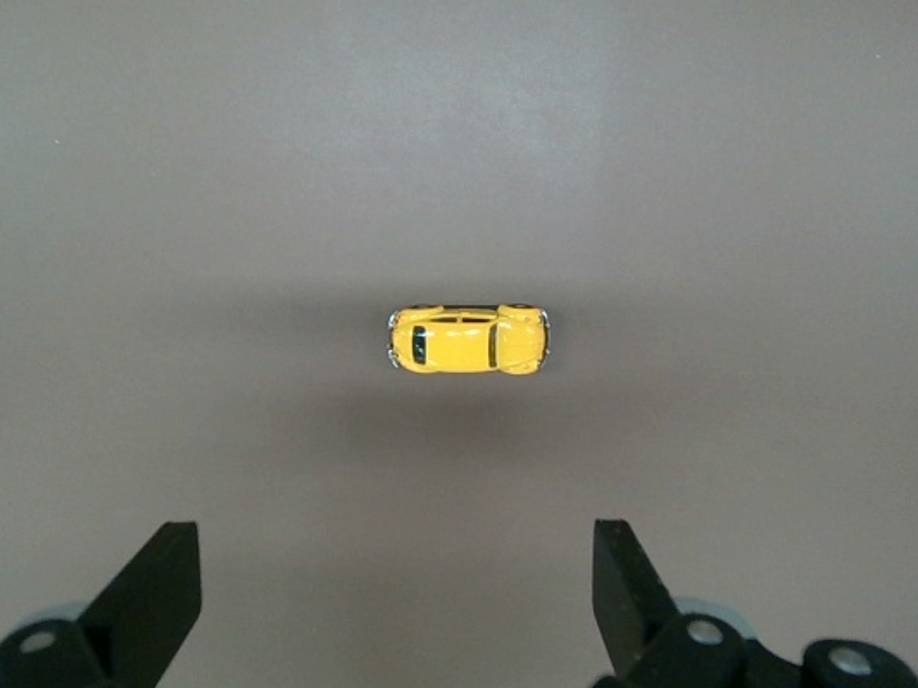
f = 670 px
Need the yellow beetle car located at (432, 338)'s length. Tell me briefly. Physically, the yellow beetle car located at (432, 338) is about 4.1 in in length.
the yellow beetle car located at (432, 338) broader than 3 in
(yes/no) no
